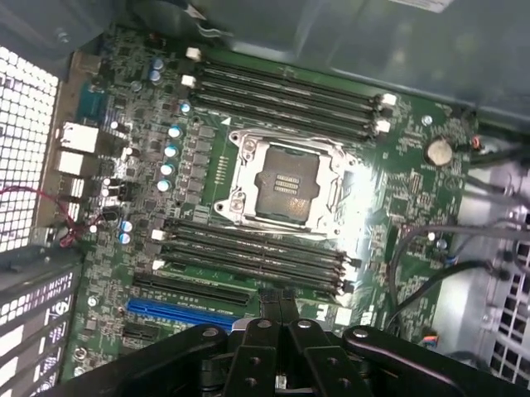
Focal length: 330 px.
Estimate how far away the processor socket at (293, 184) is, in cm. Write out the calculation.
Real span ≈ 8.5 cm
Edge pixels: (233, 173), (340, 193)
Span in the image = √((340 − 233)² + (193 − 173)²) = 109 px
Distance from the camera = focal length × real span ÷ span in the image = 330 × 8.5 ÷ 109 = 25.7 cm
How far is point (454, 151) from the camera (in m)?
0.262
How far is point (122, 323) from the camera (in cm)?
25.7
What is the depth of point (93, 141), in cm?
22.1
